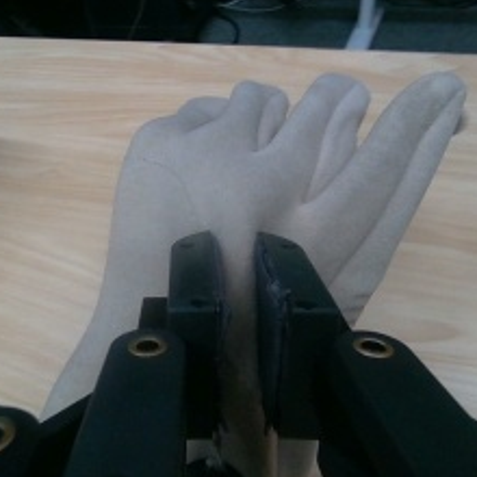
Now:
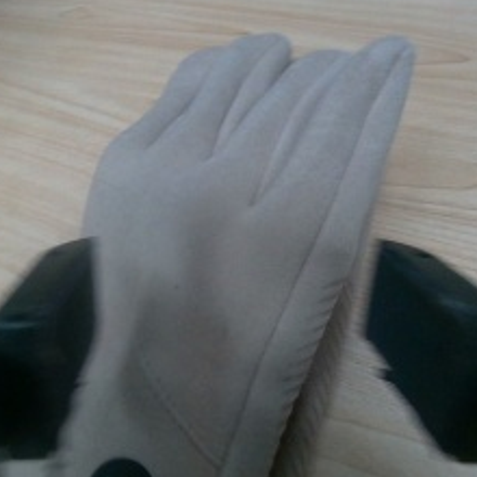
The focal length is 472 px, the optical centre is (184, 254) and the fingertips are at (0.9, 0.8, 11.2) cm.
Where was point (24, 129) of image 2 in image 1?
[10, 275]
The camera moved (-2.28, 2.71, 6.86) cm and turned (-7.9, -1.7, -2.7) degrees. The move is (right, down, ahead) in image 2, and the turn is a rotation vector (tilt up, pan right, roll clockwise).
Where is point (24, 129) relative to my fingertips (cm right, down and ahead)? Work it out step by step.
In image 1: (10, 275)
Lens distortion: small
With the camera's turn undone = (10, 275) rotated by (7.9, 1.7, 2.7) degrees = (26, 202)
Disparity in y = 202 - 129 = 73 px
Pixels from centre = 202 - 254 = -52 px
Depth = (focal length * move down - pixels from centre * move ahead) / disparity = (472 * 2.71 - (-52) * 6.86) / 73 = (1279.12 - (-356.72)) / 73 = 1635.84 / 73 = 22.4 cm
Right of the camera = (x - centre x) * depth / focal length = (24 - 184) * 22.4 / 472 = -7.6 cm
Down from the camera = (y - centre y) * depth / focal length = (129 - 254) * 22.4 / 472 = -5.9 cm
Offset = (right, down, depth) - fingertips = (-7.6, -5.9, 22.4) - (0.9, 0.8, 11.2) = (-8.5, -6.7, 11.2) cm
Between the fingers? no
